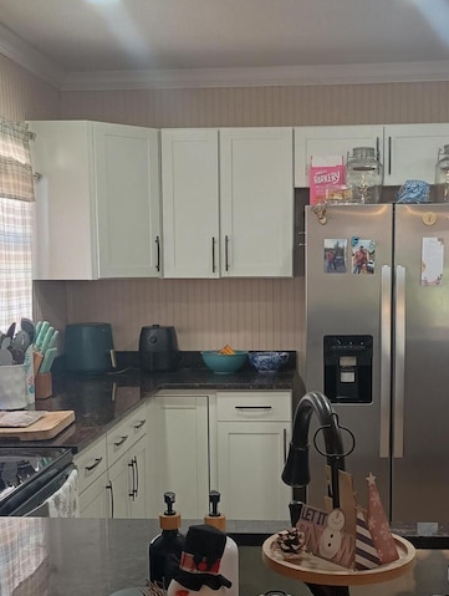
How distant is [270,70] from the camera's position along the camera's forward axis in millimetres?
4561

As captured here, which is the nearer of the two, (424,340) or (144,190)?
(424,340)

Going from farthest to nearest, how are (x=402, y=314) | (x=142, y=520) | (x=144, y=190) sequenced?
(x=144, y=190) → (x=402, y=314) → (x=142, y=520)

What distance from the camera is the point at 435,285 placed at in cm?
367

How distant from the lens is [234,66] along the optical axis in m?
4.53

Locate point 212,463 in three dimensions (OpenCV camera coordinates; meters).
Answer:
(-0.06, 0.81, 4.18)

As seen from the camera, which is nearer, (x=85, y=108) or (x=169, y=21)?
(x=169, y=21)

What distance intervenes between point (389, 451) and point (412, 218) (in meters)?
1.00

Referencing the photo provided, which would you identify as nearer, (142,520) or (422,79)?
(142,520)

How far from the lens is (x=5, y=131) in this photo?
3.91 m

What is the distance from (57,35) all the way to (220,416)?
1861mm

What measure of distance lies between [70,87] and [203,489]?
87.8 inches

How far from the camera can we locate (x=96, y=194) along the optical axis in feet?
13.9

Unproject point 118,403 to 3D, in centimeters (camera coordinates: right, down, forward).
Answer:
(-44, 44, 360)

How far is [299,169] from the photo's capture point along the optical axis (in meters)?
4.36

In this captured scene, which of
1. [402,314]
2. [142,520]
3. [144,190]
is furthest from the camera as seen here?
[144,190]

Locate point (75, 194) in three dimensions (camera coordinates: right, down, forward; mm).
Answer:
(-708, -485, 4224)

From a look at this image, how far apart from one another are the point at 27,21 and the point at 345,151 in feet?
5.14

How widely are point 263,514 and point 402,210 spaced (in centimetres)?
160

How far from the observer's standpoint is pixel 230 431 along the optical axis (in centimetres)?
417

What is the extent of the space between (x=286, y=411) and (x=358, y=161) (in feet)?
4.05

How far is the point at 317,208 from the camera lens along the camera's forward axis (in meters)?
3.71

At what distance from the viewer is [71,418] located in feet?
10.1
